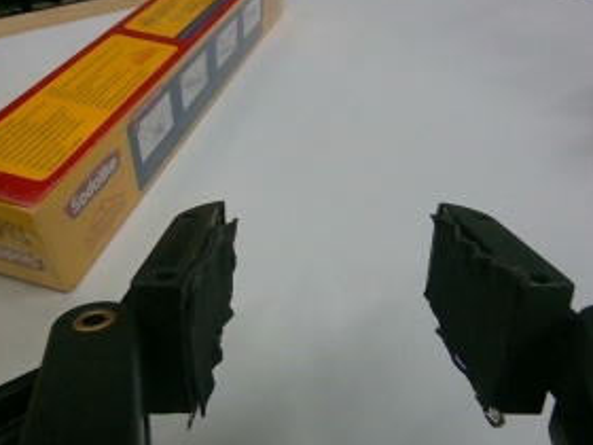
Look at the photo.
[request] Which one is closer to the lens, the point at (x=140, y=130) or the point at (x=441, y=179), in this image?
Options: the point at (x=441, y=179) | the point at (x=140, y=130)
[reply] the point at (x=140, y=130)
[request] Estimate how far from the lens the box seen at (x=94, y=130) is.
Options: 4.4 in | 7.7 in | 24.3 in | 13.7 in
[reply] 7.7 in
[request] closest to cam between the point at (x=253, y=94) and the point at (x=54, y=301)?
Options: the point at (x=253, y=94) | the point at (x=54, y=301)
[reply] the point at (x=54, y=301)
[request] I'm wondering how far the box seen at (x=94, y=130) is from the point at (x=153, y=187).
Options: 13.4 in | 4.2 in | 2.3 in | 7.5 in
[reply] 2.3 in
